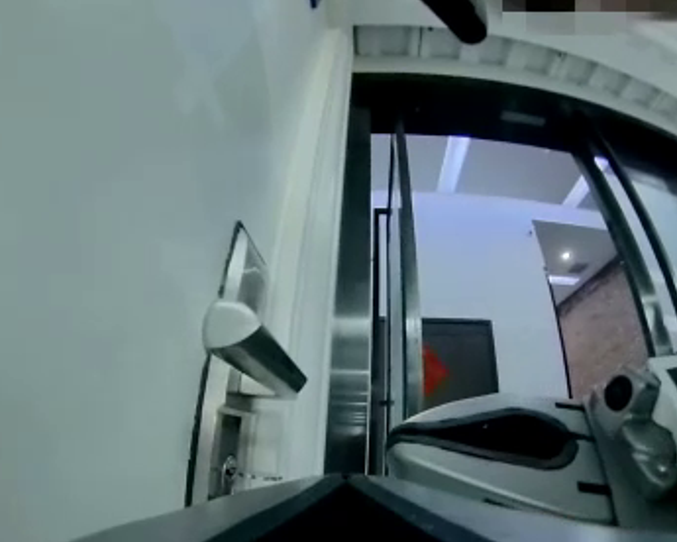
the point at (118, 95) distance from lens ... 120 mm
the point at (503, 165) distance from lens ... 3744 mm
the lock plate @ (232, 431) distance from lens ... 194 mm
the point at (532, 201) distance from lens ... 3958 mm
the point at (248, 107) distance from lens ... 277 mm
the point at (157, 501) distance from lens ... 119 mm
